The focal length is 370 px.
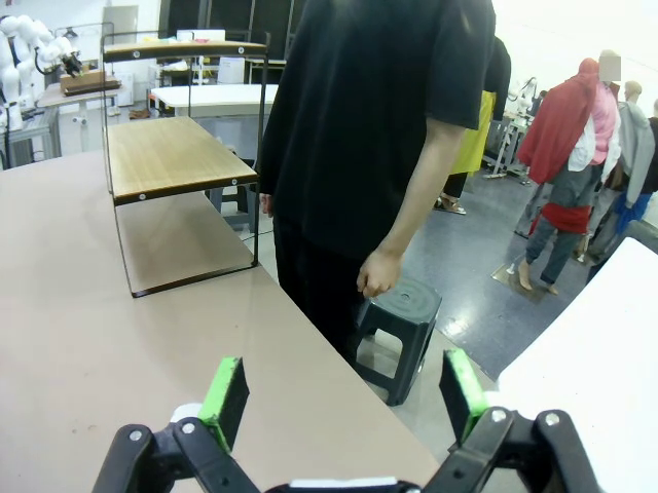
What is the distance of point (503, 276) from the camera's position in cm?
237.4

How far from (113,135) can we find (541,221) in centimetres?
235.1

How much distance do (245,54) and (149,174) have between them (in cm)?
21.1

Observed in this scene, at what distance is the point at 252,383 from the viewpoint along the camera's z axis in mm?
408

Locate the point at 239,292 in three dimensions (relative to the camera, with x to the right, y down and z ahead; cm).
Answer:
(-13.5, 5.2, 54.3)

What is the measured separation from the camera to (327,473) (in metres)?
0.325

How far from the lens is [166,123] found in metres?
0.701

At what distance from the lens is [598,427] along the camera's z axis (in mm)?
388

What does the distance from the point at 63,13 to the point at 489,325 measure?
666.1cm

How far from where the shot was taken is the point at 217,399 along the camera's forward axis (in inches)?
4.27

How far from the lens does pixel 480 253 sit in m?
2.608

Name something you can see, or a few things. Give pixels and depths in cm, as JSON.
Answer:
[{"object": "stool", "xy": [401, 309], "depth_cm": 125.4}]

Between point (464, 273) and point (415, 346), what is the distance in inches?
49.41

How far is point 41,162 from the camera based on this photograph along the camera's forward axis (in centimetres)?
87.4

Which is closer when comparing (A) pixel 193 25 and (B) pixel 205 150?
(B) pixel 205 150

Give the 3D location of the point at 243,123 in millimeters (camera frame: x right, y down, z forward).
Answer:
(-919, -1433, 3708)

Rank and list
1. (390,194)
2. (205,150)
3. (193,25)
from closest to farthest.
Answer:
(205,150)
(390,194)
(193,25)

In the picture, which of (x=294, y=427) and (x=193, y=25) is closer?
(x=294, y=427)
